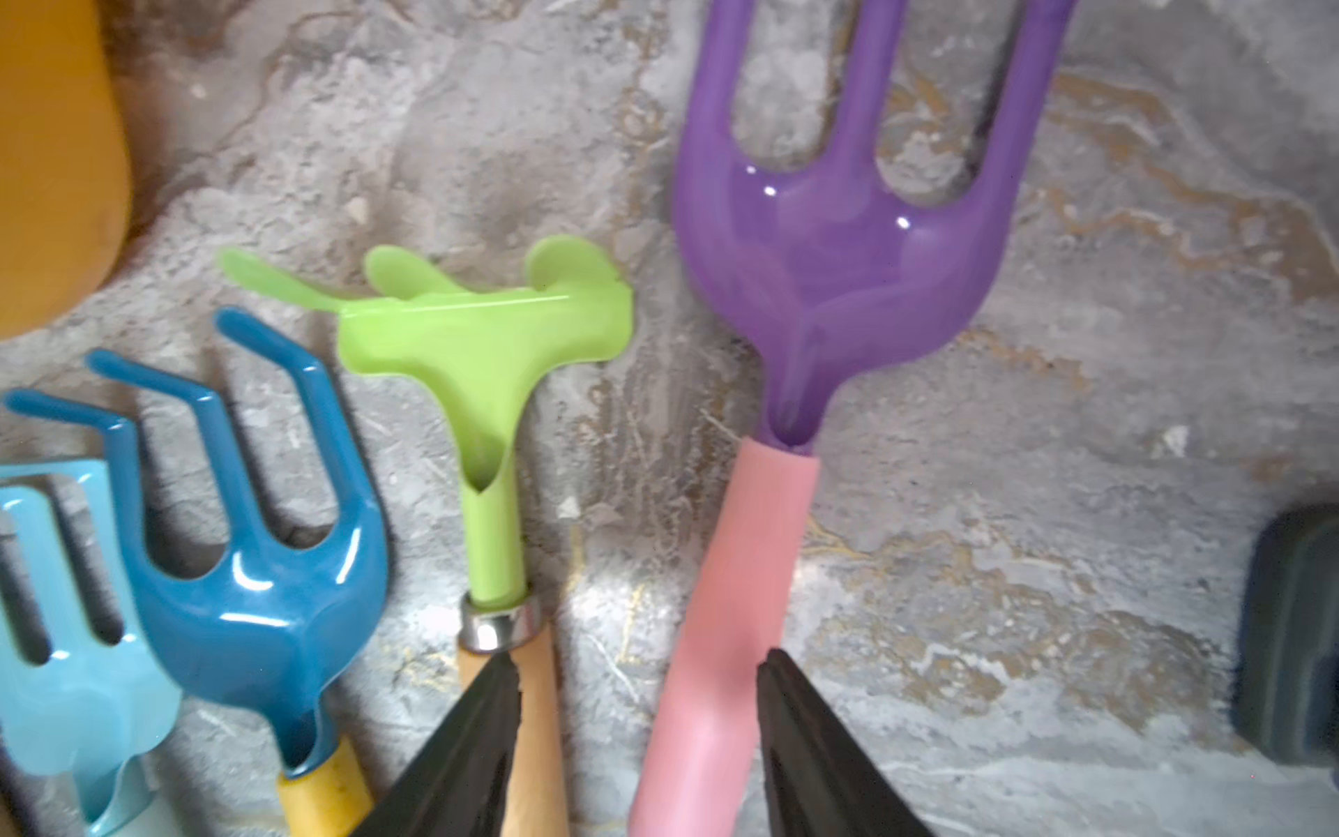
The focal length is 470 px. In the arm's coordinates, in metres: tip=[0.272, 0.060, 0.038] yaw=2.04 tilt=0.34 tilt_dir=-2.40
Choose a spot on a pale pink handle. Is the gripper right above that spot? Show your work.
Pale pink handle: pixel (704, 734)
Where the gripper would land: (656, 595)
Error right in the image ≈ 0.013 m
Error up in the image ≈ -0.022 m
Image right, in the arm's axes = (cos(yaw), sin(yaw)) = (cos(2.04), sin(2.04)) = (-0.452, 0.892)
Image up, in the arm's axes = (-sin(yaw), cos(yaw)) = (-0.892, -0.452)
Move = error right · image right + error up · image up = 0.013 · (-0.452, 0.892) + (-0.022) · (-0.892, -0.452) = (0.014, 0.022) m
Target = tip + move = (0.272, 0.060) + (0.014, 0.022) = (0.286, 0.082) m
Distance to move = √(0.014² + 0.022²) = 0.026 m
Lined up (within 0.02 m)? 0.026 ≥ 0.02, so no
